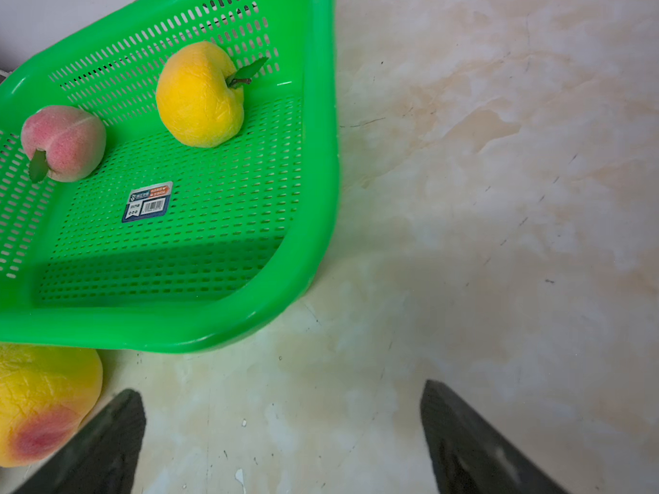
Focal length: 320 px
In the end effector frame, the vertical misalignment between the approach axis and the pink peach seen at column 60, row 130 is 0.8 inches up.
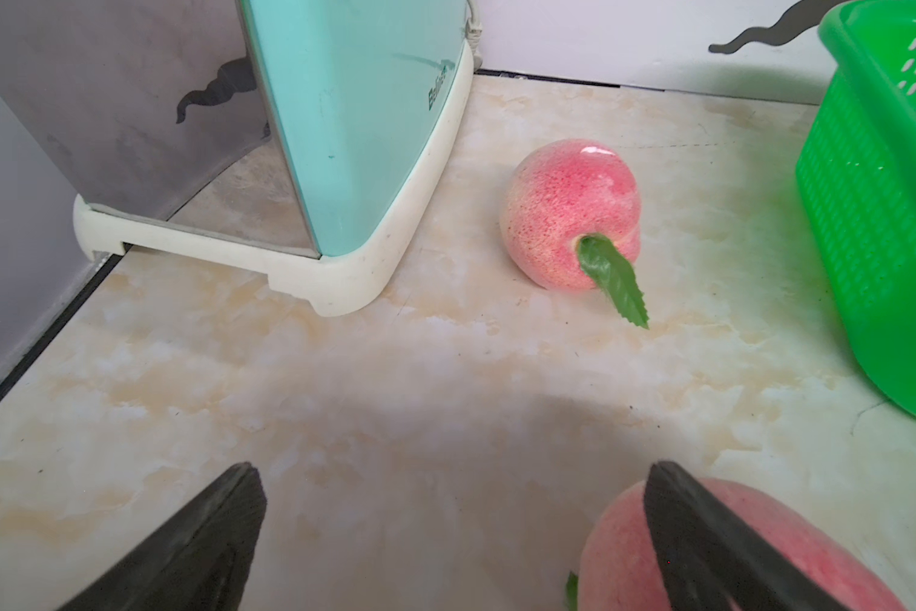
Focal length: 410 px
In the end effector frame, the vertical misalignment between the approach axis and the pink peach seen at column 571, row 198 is 1.2 inches up.
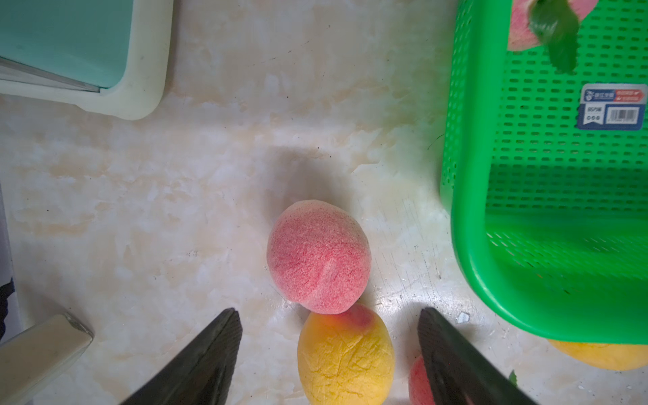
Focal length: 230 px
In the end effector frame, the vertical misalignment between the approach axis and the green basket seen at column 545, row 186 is 0.3 inches up.
